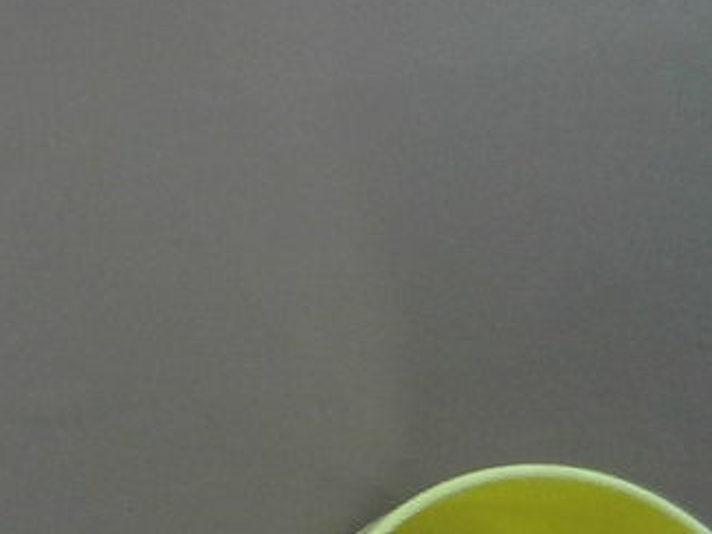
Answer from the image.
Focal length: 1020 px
### Where along the depth axis is the point at (354, 469), counting from the camera, in centimeters?
roughly 24.0 centimetres

### What's the spatial distance between the point at (196, 357) and the point at (361, 3), in centimeters?
roughly 10.3 centimetres

### How far is the point at (532, 212) away from the point at (203, 427), in centimeters?
roughly 9.7 centimetres

### Could you estimate how far the point at (532, 212) is from the camera, in centimeters?
roughly 26.2 centimetres

### what depth is the point at (196, 357) at
(Unit: centimeters)
roughly 24.0 centimetres

### I'd like to know the distance between the point at (354, 469) and the point at (328, 236). (Unit: centimeters)
roughly 5.5 centimetres

